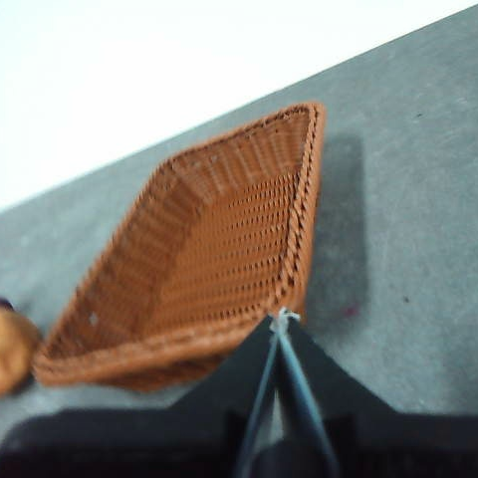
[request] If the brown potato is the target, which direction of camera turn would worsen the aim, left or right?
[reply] right
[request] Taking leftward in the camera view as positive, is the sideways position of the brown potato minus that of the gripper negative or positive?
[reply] positive
